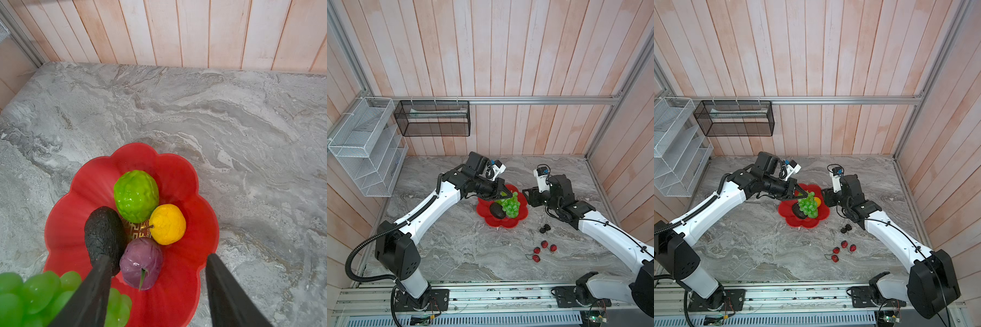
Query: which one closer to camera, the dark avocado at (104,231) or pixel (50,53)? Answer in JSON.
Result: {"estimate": "dark avocado at (104,231)"}
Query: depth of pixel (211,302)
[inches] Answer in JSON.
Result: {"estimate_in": 3.5}
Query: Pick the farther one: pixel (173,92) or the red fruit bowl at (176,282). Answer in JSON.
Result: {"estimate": "pixel (173,92)"}
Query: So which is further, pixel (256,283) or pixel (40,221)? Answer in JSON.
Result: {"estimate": "pixel (40,221)"}
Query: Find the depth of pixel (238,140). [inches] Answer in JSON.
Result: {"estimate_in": 13.1}
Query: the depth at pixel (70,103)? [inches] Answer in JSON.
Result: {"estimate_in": 19.5}
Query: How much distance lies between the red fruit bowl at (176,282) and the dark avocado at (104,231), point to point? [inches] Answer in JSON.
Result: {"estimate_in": 4.4}
